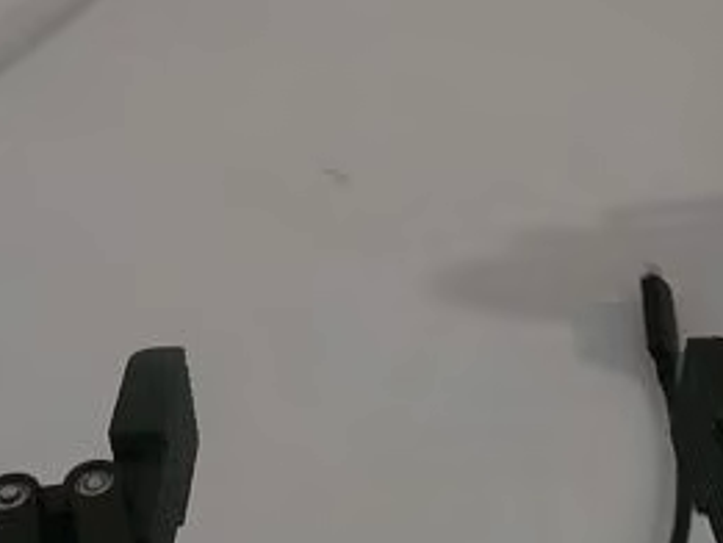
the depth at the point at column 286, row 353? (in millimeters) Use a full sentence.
The point at column 286, row 353 lies at roughly 390 mm from the camera.
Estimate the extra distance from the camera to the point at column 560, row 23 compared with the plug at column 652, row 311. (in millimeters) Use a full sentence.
Subtracting the depth of the plug at column 652, row 311 from that of the point at column 560, row 23 gives 126 mm.
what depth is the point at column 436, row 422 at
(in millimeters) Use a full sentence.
The z-distance from the camera to the point at column 436, row 422 is 357 mm.
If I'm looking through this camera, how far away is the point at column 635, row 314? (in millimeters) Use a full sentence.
In this image, the depth of the point at column 635, row 314 is roughly 367 mm.
